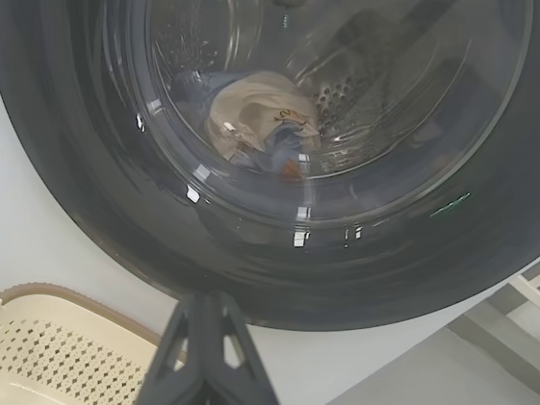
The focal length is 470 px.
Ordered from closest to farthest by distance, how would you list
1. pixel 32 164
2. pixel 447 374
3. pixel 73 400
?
pixel 32 164
pixel 73 400
pixel 447 374

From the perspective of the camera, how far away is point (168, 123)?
42.5 centimetres

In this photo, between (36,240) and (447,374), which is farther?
(447,374)

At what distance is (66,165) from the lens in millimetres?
385

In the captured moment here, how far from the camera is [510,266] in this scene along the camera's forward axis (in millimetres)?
417

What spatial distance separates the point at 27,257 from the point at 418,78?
1.375ft

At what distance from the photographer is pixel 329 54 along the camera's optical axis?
1.469ft

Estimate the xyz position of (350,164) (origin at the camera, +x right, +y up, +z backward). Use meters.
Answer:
(0.080, 0.036, -0.482)

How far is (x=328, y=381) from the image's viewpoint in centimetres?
56.3

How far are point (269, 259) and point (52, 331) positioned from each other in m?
0.26

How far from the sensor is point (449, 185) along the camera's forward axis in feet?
1.33

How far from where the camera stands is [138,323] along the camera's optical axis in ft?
1.63

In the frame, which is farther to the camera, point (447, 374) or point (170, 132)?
point (447, 374)

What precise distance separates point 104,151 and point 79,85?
5.5cm

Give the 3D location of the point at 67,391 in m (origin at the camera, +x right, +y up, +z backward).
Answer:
(-0.242, -0.227, -0.521)

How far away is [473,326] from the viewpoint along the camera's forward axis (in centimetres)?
155.1

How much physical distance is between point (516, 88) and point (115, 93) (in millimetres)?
306

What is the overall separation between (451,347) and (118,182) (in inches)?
54.44

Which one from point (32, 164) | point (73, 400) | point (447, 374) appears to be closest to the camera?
point (32, 164)

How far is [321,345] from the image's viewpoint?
1.746ft

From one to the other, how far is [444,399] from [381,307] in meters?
0.94

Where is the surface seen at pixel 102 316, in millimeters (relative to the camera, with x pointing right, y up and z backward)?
(-181, -124, -484)
